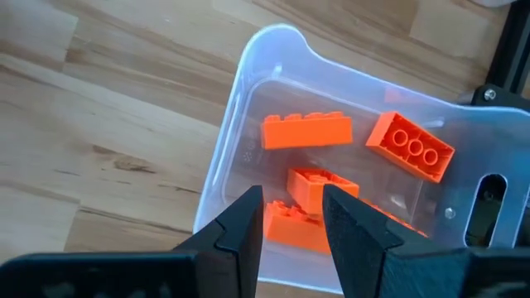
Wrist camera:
- How far is it, along the gripper's heading, from the fingertips to the red-orange block near <400, 140>, in centimeters? Roughly is fine. Don't use digits.
- Eleven centimetres.
- Left or right: which way must the jaws travel to line up with the red-orange block near <400, 140>?
- Right.
